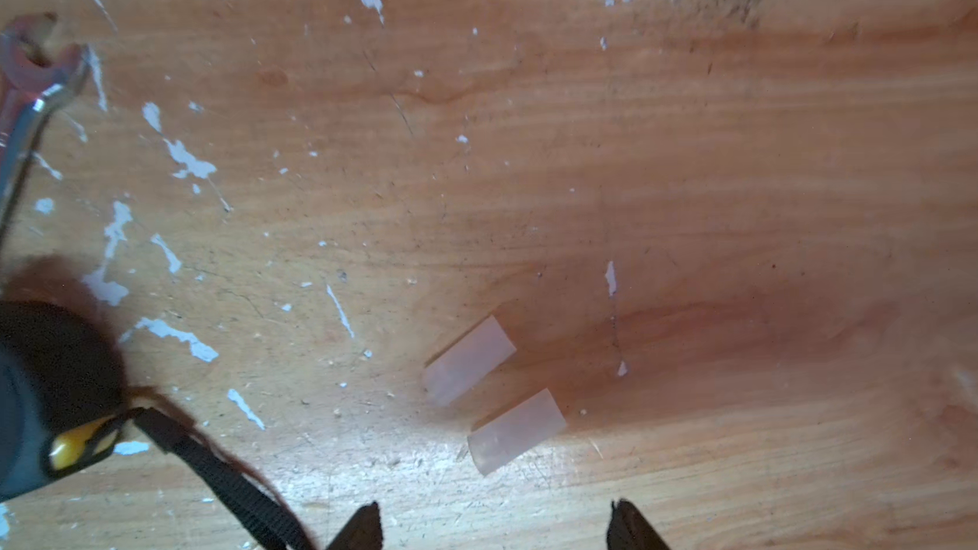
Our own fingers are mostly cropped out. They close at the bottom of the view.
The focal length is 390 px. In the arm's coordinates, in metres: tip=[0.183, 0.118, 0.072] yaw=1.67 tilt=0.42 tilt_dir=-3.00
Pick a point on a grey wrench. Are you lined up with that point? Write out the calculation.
Grey wrench: pixel (37, 87)
Going straight down, the gripper lands at: (495, 432)
Error right in the picture: about -0.163 m
Error up in the picture: about 0.119 m
Picture right, in the arm's axes = (cos(yaw), sin(yaw)) = (cos(1.67), sin(1.67)) = (-0.099, 0.995)
Picture up, in the arm's axes = (-sin(yaw), cos(yaw)) = (-0.995, -0.099)
Move = error right * picture right + error up * picture up = -0.163 * (-0.099, 0.995) + 0.119 * (-0.995, -0.099) = (-0.102, -0.174) m
New position = tip + move = (0.183, 0.118) + (-0.102, -0.174) = (0.081, -0.056) m
Distance to move = sqrt((-0.102)^2 + (-0.174)^2) = 0.202 m
Lined up (within 0.02 m)? 0.202 >= 0.02, so no
